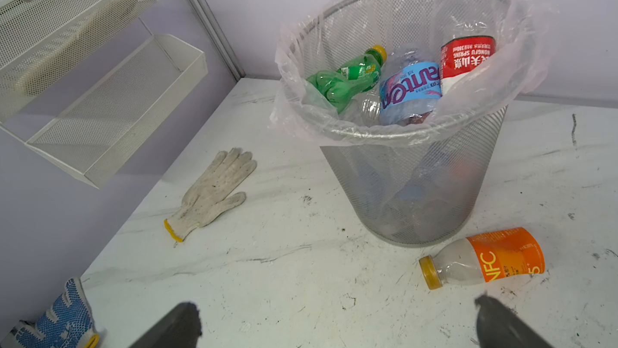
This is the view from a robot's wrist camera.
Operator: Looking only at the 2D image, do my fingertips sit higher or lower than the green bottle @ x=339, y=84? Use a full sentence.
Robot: The fingertips are lower in the 2D image.
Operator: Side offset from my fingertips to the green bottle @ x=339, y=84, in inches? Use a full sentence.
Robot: Taken left-right from the claw, the green bottle @ x=339, y=84 is located 0.5 in to the right.
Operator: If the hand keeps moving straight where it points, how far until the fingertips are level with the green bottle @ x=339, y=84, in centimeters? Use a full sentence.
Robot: To be level with the green bottle @ x=339, y=84, the gripper must still advance 29.3 cm.
